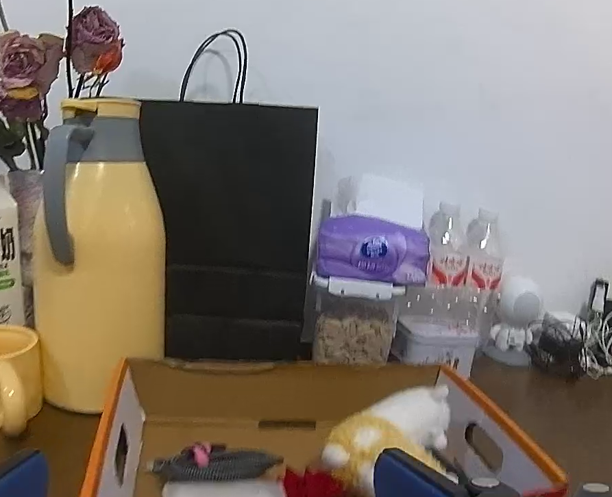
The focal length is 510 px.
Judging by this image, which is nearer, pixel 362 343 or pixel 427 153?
pixel 362 343

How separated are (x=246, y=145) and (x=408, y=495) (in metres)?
0.52

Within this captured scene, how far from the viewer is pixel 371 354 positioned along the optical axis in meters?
0.63

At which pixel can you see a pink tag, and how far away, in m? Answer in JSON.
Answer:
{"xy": [201, 454], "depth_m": 0.359}

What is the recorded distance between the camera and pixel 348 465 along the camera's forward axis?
1.118 feet

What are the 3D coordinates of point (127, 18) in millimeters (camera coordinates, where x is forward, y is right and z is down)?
(637, -231, -331)

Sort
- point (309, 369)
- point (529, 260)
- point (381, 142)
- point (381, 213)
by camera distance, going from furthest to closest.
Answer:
1. point (529, 260)
2. point (381, 142)
3. point (381, 213)
4. point (309, 369)

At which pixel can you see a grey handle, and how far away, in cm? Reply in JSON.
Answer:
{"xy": [57, 200], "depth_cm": 39.4}

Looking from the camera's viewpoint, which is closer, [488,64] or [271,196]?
[271,196]

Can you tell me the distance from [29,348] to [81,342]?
0.05 m

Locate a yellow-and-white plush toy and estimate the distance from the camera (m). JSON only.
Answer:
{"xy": [388, 428], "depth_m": 0.363}

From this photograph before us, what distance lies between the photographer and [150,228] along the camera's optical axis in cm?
48.6

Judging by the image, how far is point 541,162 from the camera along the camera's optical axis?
0.78 meters

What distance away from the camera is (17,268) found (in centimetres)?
53.1

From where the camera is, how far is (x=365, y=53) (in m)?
0.70

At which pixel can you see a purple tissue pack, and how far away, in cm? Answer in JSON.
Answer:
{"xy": [374, 250], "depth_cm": 60.6}

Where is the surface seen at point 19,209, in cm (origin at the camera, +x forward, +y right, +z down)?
(53.4, -33.1, -5.5)

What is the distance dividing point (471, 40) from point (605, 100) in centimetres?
28.7

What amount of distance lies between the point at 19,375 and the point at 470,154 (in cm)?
67.4

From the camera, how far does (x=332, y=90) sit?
0.70 meters

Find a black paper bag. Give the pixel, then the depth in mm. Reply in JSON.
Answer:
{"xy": [237, 233], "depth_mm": 609}

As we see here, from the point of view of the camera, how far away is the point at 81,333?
45.0cm
